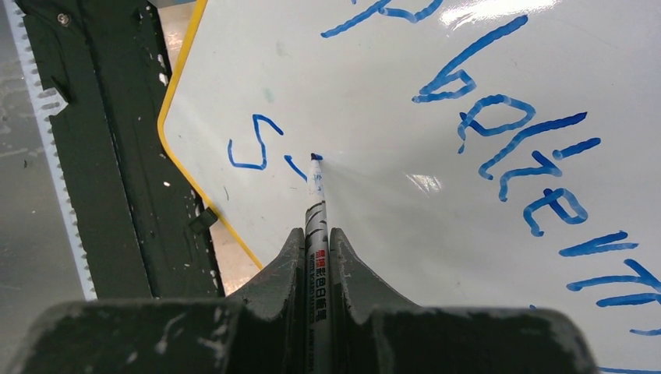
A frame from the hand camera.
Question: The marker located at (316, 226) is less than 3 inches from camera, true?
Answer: No

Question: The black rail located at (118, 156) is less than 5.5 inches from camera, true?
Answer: No

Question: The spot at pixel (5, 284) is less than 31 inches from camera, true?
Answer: Yes

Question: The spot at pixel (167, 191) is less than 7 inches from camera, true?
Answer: No

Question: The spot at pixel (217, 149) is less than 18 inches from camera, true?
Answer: Yes

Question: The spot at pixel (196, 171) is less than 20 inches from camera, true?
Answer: Yes

